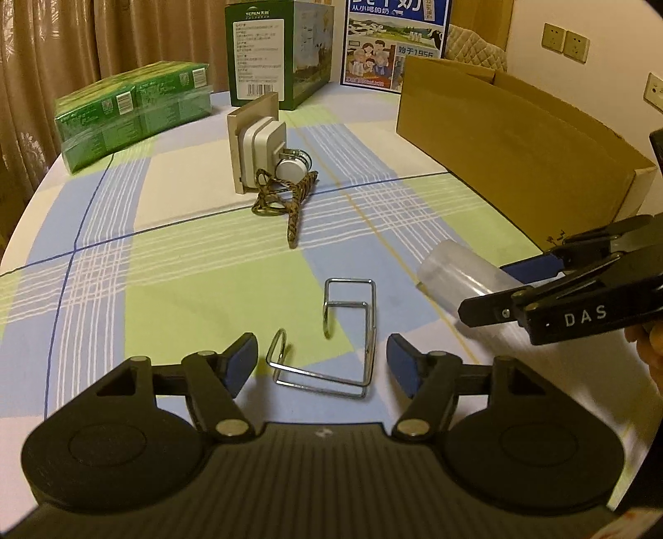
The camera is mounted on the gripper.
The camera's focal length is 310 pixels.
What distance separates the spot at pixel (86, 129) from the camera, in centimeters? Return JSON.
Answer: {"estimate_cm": 31.3}
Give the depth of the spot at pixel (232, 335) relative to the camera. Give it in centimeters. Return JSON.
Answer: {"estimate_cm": 18.8}
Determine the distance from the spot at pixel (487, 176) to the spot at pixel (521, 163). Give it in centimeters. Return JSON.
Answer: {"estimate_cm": 5.3}
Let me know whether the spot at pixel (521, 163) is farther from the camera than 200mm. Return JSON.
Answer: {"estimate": true}
